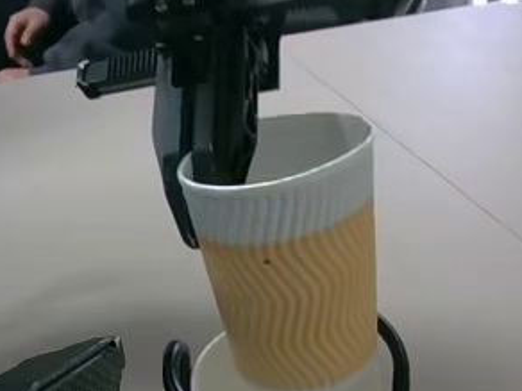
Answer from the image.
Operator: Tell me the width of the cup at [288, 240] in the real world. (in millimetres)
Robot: 54
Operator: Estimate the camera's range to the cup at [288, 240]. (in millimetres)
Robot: 206
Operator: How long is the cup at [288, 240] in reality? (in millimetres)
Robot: 94
